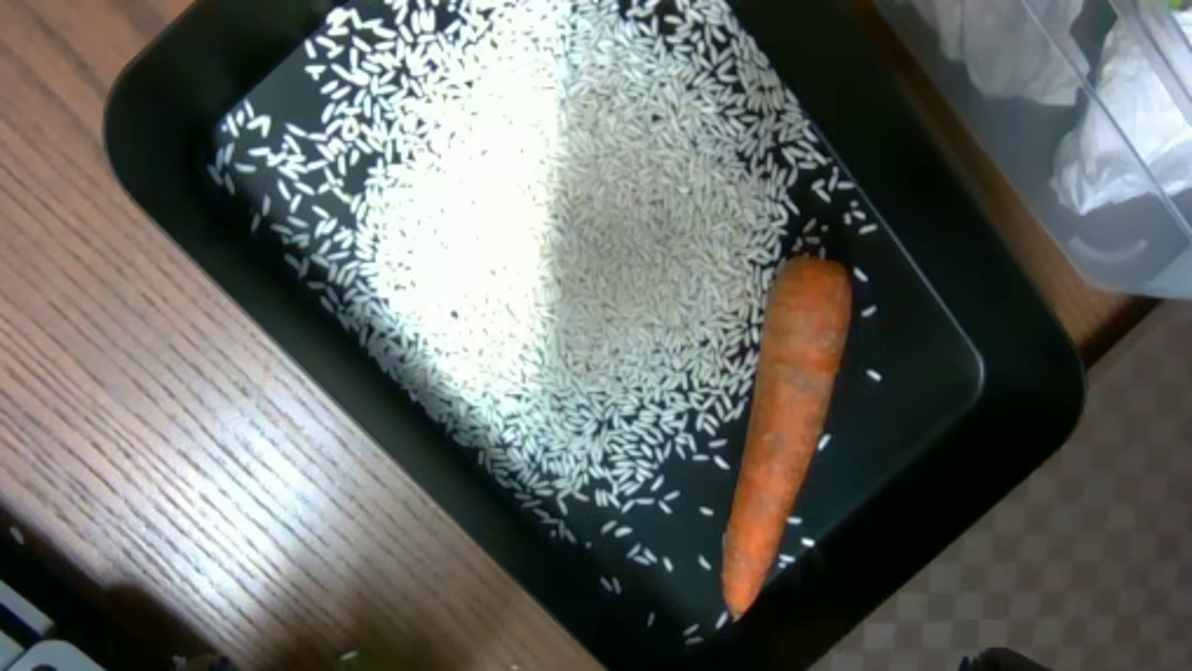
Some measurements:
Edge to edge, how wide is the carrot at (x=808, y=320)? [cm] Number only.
2.4

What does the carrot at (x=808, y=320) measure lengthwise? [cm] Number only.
12.3

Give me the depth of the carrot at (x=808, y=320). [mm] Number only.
248

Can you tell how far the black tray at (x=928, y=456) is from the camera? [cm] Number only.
29.1

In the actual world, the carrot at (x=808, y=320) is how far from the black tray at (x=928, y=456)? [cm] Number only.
8.6

